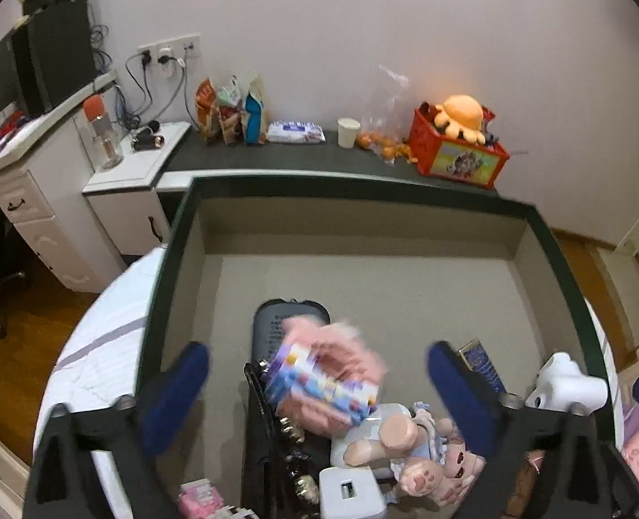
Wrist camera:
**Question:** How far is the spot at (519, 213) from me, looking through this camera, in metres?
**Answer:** Roughly 0.194 metres.

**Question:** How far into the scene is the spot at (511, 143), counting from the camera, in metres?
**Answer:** Roughly 0.929 metres from the viewpoint.

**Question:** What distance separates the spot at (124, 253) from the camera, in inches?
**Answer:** Estimated at 36.0 inches.

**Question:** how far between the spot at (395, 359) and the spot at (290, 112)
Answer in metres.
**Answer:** Straight line: 0.951 metres.

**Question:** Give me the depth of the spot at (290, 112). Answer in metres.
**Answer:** Somewhere near 0.887 metres.

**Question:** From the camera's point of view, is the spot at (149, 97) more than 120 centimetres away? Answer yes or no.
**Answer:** no

